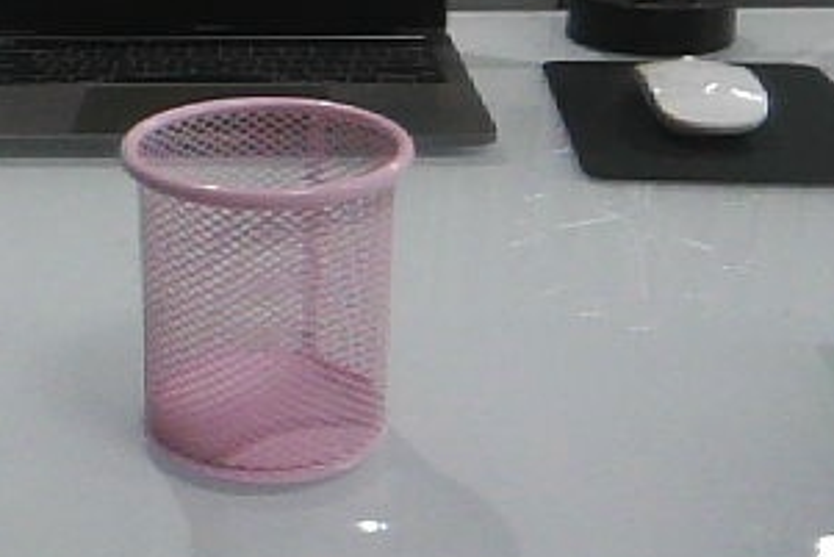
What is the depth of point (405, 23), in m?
0.877
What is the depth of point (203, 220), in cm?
38.9
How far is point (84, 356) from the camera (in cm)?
50.9
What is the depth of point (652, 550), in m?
0.395
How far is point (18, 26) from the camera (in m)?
0.883
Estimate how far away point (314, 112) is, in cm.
45.4
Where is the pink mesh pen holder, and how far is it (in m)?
(270, 225), 0.385 m
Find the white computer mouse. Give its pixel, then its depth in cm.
(702, 95), 70.7 cm
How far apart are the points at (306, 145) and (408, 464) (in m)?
0.111
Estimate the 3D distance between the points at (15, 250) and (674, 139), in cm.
33.8
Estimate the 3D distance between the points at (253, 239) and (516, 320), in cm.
17.8
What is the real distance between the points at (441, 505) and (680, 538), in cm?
7.0
